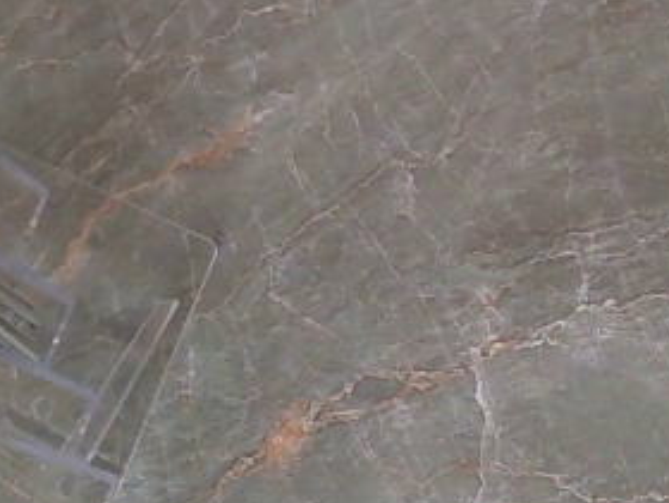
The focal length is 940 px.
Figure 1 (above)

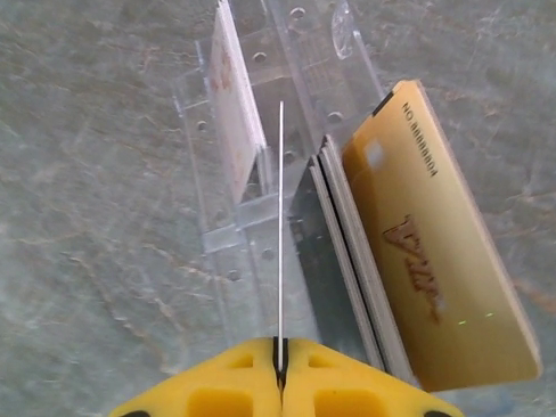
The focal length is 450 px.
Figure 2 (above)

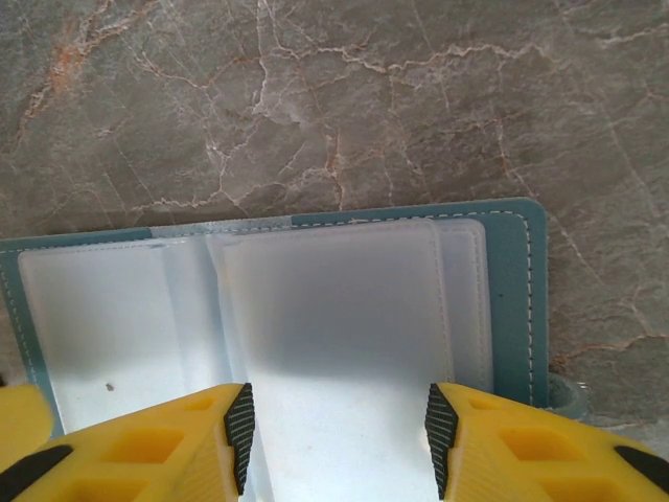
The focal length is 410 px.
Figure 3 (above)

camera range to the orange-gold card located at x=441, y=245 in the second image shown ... 12.5 centimetres
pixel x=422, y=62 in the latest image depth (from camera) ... 8.9 centimetres
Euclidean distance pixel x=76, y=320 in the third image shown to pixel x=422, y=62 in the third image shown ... 12.5 centimetres
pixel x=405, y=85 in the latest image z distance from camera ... 9.1 centimetres
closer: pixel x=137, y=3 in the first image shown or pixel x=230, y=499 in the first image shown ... pixel x=230, y=499 in the first image shown
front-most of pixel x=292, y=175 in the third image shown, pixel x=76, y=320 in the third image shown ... pixel x=292, y=175 in the third image shown
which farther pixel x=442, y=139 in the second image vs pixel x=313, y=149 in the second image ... pixel x=313, y=149 in the second image
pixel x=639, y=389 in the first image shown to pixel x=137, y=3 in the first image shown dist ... 22.9 centimetres
